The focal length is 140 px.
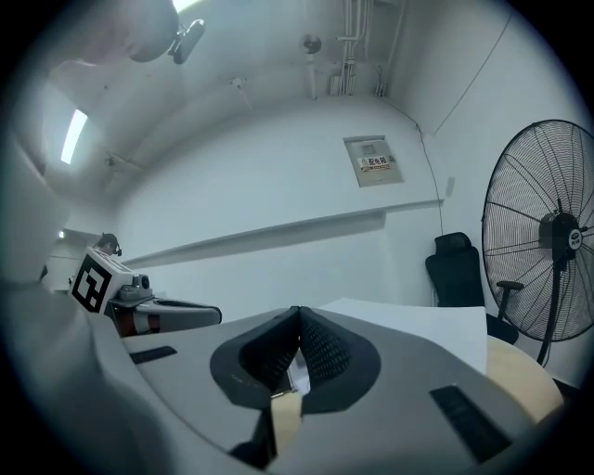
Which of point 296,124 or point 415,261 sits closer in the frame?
point 415,261

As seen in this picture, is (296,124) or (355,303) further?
(296,124)

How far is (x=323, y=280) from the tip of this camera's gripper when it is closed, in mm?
1086

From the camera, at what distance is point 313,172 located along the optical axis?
3.693 feet

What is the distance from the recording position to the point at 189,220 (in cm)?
123.6

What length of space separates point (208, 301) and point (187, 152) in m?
1.90

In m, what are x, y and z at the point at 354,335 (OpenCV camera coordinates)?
(0.029, 0.051, 0.063)

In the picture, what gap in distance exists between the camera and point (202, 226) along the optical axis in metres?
1.20

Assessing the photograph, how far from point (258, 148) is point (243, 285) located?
1340mm

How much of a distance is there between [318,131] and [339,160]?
41.6 cm

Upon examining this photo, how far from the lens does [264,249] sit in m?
1.22

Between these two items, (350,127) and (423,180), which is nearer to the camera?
(423,180)

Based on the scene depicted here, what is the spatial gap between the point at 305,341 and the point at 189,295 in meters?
1.78

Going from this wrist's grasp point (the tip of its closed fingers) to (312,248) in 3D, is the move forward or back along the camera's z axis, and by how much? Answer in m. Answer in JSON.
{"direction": "forward", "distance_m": 1.072}

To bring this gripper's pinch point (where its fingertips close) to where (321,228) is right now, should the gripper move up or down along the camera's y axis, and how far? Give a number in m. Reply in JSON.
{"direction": "up", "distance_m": 0.146}

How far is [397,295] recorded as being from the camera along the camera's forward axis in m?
0.99

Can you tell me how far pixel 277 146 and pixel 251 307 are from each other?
1.56 metres

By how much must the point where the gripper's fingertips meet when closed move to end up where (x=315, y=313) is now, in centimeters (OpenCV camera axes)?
(1.9, 0.3, -0.8)

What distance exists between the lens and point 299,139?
1.19 m

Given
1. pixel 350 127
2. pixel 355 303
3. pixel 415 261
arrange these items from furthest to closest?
pixel 350 127
pixel 415 261
pixel 355 303

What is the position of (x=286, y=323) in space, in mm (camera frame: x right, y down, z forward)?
(-10, 61, 92)

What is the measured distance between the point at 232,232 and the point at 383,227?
4.338 feet

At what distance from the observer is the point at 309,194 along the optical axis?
1.10 metres

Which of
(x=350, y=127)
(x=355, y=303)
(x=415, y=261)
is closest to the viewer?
(x=355, y=303)

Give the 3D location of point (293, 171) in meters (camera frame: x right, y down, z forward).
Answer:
(-0.052, -0.598, 1.148)

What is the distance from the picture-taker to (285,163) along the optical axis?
46.00 inches

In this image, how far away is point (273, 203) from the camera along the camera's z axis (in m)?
1.13
